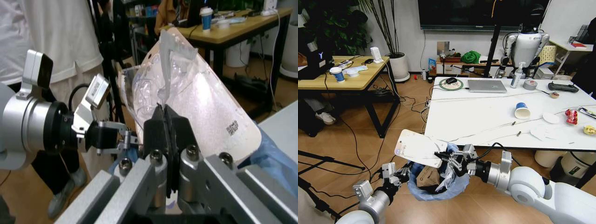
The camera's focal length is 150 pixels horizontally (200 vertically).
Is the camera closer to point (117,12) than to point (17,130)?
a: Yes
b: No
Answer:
b
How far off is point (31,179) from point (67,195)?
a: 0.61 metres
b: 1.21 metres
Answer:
a
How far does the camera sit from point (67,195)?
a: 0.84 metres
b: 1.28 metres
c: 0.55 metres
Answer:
b
